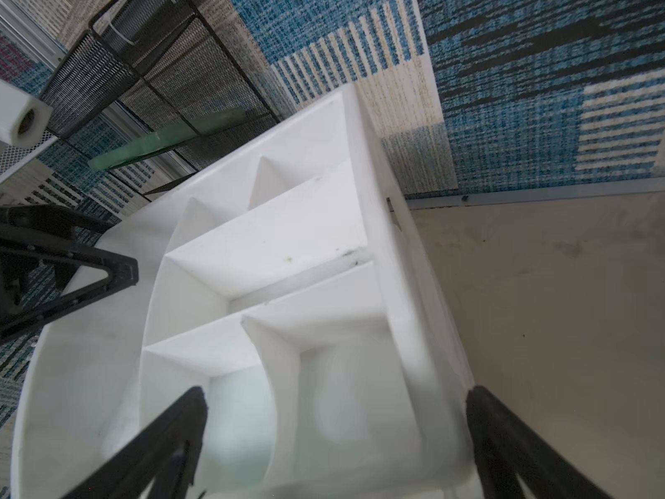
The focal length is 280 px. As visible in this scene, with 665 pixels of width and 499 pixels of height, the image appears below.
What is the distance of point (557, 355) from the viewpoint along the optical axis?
0.259 m

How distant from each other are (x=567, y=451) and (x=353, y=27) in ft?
1.445

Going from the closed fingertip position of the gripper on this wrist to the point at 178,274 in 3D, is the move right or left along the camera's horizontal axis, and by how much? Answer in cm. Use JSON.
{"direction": "left", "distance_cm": 10.8}

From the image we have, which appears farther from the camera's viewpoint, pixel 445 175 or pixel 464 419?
pixel 445 175

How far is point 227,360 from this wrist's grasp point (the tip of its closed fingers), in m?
0.111

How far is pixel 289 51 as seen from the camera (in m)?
0.377

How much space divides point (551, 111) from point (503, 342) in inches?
9.83

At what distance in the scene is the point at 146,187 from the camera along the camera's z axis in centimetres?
67.7

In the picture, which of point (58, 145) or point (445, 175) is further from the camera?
point (58, 145)

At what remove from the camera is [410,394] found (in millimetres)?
85

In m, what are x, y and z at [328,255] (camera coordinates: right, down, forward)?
(-0.003, 0.004, 0.194)

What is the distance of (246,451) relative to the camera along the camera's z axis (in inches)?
6.60

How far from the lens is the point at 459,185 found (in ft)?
1.434

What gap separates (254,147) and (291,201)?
61mm

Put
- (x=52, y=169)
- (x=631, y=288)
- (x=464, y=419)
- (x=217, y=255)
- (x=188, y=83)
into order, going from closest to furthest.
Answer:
(x=464, y=419), (x=217, y=255), (x=631, y=288), (x=188, y=83), (x=52, y=169)

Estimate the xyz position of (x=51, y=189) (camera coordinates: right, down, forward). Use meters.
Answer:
(-0.545, -0.109, 0.551)

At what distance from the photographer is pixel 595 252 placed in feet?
0.953

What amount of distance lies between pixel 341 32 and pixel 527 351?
387mm

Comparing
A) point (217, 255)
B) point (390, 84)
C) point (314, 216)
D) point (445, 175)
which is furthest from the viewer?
point (445, 175)

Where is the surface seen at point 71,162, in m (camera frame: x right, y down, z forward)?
(-0.527, -0.164, 0.571)

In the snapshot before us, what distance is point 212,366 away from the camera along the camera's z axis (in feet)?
0.605

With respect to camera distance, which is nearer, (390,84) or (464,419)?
(464,419)

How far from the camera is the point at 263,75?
1.389 feet

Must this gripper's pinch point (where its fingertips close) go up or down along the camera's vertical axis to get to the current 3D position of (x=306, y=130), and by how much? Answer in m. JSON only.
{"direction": "up", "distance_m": 0.123}

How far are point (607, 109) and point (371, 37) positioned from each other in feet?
0.881

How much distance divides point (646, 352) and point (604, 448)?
0.276ft

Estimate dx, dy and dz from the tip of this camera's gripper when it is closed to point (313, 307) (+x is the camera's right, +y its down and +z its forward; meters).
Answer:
(-0.013, -0.020, 0.058)
